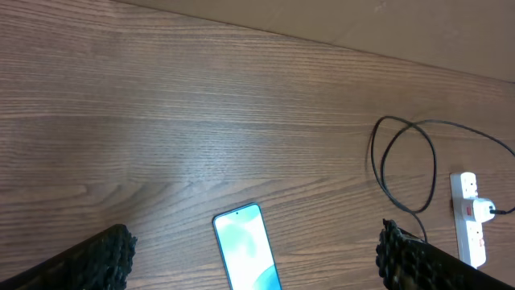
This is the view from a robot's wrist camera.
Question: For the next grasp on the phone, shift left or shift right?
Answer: left

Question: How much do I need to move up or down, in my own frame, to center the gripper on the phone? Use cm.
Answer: down: 25.0 cm

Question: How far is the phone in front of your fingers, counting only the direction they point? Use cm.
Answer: 20.7 cm

